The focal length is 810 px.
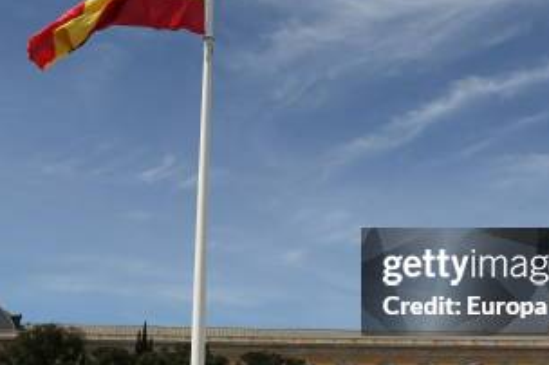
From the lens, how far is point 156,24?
1855 cm

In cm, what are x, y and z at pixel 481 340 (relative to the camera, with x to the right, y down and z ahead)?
(1557, 1189, 6175)

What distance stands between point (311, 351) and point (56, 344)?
21.4 metres

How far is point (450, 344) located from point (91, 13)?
49.6m

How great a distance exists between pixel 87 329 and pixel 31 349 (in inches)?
627

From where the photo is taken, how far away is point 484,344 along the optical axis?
6154cm

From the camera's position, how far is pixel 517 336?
61566mm

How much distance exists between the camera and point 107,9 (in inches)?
689

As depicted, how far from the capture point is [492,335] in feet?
206

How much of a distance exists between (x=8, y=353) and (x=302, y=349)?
74.3 ft

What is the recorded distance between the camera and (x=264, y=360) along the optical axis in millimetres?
43573

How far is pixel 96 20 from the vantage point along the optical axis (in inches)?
685

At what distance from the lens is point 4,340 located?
58.9 m

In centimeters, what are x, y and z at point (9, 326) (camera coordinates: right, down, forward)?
(-2030, 1099, 6222)

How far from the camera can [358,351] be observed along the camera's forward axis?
5996cm

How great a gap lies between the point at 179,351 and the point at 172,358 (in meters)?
1.95

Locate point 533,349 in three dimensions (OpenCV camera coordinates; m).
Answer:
(19.25, 12.40, 61.01)

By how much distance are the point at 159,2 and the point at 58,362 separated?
2979 cm
